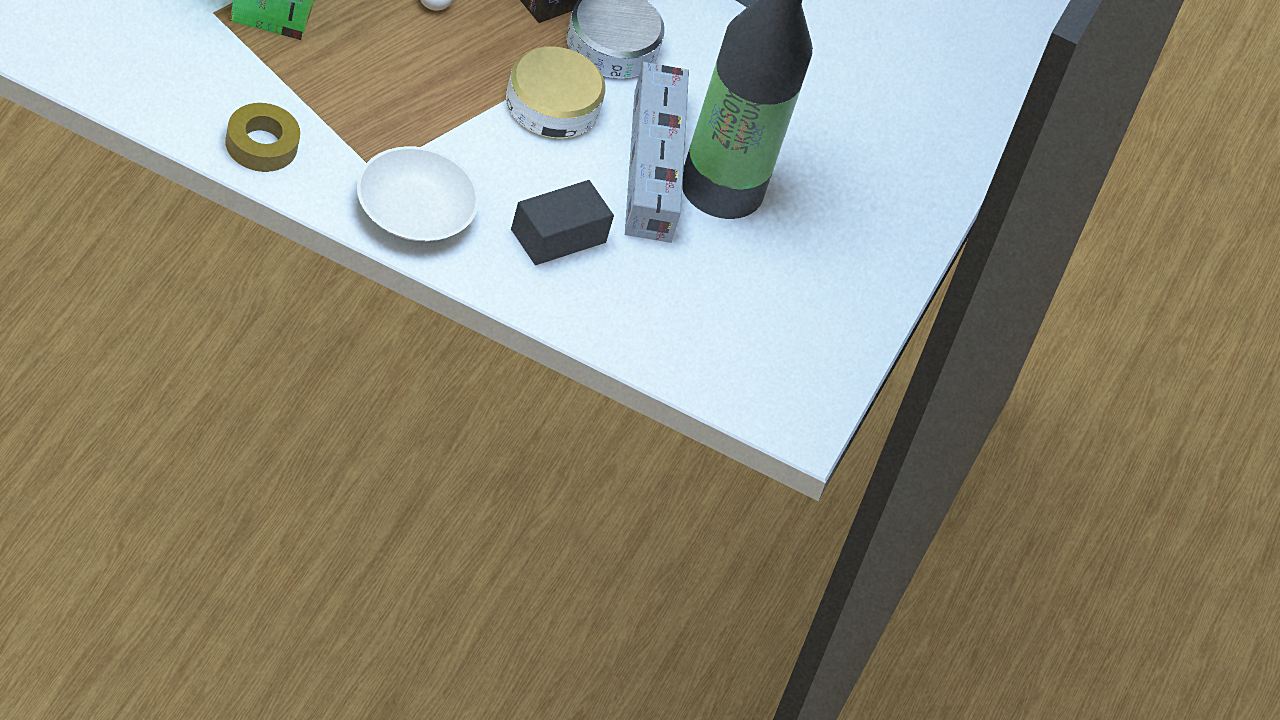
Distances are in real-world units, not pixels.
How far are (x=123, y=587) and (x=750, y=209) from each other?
105.2 cm

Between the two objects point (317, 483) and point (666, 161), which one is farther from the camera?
point (317, 483)

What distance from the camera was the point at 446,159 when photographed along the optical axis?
130.42 inches

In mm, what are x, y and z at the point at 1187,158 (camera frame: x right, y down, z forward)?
(689, -253, 4824)

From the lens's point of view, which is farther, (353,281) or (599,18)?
(353,281)

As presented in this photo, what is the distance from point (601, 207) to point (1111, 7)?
55.5 cm

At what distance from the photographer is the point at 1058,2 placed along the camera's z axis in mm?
3618

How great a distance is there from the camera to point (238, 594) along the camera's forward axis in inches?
162.42

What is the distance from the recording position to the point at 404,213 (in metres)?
3.288

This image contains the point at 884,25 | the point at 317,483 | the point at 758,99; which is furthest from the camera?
the point at 317,483

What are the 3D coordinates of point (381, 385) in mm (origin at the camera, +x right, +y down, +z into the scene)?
(-293, 29, 4343)

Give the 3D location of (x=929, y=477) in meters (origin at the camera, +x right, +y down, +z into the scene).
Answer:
(0.274, 0.111, 3.636)

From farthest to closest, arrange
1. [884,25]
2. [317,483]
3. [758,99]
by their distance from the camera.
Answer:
[317,483], [884,25], [758,99]

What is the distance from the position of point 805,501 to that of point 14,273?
0.933m

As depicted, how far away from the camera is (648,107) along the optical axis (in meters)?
3.370

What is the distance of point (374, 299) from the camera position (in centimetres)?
441.9

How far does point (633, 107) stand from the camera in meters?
3.422

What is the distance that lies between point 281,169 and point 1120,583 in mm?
1439

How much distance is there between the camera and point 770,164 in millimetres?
3326

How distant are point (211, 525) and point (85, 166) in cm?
52.5

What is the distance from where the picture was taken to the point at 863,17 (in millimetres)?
3554

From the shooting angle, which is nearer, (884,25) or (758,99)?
(758,99)

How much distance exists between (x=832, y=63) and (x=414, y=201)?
1.464 ft
